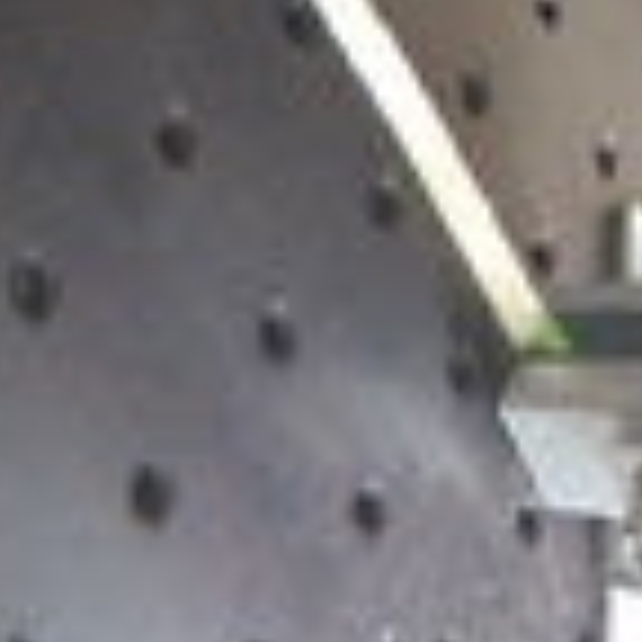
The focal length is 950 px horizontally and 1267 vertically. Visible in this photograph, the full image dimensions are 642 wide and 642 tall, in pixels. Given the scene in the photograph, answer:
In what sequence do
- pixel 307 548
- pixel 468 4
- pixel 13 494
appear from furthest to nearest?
1. pixel 468 4
2. pixel 307 548
3. pixel 13 494

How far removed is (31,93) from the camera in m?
0.112

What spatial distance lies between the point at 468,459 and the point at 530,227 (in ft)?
0.109

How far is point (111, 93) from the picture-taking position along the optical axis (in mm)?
118

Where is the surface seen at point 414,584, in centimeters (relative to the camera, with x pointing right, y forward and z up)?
(1.4, 14.2, -3.0)

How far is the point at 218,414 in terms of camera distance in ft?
0.408

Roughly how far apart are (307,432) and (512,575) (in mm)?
45

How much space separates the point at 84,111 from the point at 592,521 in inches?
4.14

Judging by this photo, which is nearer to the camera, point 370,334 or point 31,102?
point 31,102

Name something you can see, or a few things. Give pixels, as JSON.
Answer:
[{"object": "cable", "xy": [387, 84]}]

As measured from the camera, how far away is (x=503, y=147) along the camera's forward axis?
6.20 inches

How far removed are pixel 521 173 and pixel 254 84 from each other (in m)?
0.053

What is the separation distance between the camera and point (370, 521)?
5.55 inches

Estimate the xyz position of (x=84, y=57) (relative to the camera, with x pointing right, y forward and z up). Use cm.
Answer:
(-3.0, 11.6, 2.5)

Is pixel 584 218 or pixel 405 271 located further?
pixel 584 218

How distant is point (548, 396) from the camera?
5.26 inches

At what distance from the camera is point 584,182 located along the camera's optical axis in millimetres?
169

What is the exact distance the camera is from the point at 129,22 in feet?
0.392
